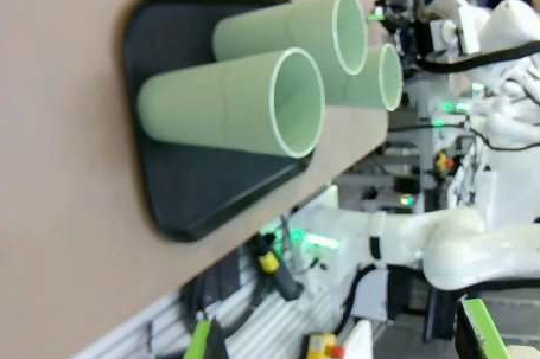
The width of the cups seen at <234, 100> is 73 mm.
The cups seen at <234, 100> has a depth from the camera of 319 mm.
